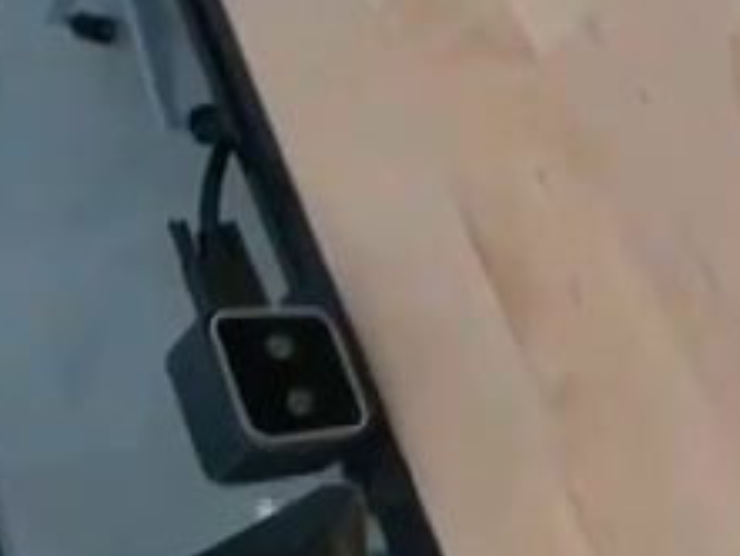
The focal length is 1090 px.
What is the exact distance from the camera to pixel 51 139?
2.159 meters

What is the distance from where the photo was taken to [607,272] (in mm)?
288

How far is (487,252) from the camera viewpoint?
0.318 meters

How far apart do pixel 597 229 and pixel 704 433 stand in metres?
0.063

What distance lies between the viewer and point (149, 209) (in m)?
1.935

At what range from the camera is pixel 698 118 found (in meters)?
0.269

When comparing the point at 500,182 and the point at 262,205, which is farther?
the point at 262,205

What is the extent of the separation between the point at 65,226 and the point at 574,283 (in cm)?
191.9

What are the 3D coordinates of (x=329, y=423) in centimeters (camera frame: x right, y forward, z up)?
(-1.0, 32.5, -4.3)

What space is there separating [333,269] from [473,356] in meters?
0.066

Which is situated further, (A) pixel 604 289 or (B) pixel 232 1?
(B) pixel 232 1

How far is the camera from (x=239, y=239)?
14.43 inches

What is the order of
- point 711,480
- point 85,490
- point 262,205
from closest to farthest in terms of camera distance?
point 711,480 → point 262,205 → point 85,490

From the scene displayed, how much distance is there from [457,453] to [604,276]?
7.4 cm

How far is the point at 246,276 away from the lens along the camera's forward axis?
35.6 cm

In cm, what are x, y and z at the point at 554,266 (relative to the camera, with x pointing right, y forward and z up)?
(5.2, 30.1, 0.3)

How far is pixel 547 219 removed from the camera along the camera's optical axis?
303 mm

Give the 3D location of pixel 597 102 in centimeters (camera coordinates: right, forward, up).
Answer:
(6.2, 29.2, 4.8)

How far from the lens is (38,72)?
218.7 cm

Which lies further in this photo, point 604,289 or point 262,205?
point 262,205

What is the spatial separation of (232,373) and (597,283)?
106 millimetres

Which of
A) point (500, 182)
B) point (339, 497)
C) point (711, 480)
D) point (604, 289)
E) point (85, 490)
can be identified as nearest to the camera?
point (339, 497)

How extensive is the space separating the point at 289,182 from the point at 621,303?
0.140m
